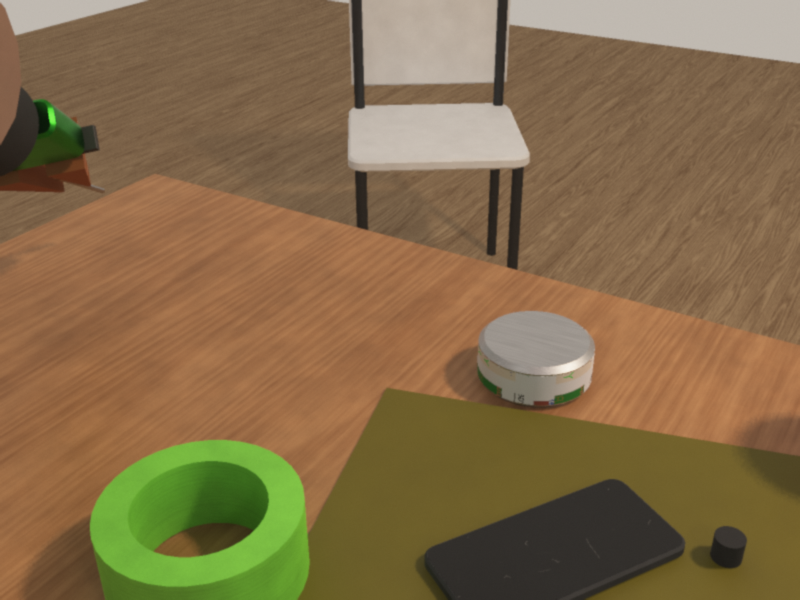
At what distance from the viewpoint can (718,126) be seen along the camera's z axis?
3742 mm

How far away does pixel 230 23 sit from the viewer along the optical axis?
530.4 cm

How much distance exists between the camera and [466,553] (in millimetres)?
530

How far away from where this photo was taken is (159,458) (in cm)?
54.4

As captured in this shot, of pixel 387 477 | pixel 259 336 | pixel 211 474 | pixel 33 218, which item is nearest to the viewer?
pixel 211 474

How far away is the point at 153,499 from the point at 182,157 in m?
3.10

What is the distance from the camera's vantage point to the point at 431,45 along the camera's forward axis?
2.47 m

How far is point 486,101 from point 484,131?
68.25 inches

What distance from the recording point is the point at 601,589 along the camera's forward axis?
0.51m

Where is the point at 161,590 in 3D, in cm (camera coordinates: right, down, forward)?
(-11.8, 14.4, 46.1)

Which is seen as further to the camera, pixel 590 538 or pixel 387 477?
pixel 387 477

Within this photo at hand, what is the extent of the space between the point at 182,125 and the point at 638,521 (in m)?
3.52

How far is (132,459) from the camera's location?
2.036 feet

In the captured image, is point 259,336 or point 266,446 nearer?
point 266,446

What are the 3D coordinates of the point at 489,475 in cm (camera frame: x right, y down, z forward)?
(5.8, 11.3, 60.1)

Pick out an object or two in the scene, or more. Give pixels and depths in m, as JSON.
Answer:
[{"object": "cap", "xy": [728, 547], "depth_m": 0.523}]

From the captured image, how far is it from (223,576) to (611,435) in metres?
0.29

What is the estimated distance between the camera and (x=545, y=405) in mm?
661
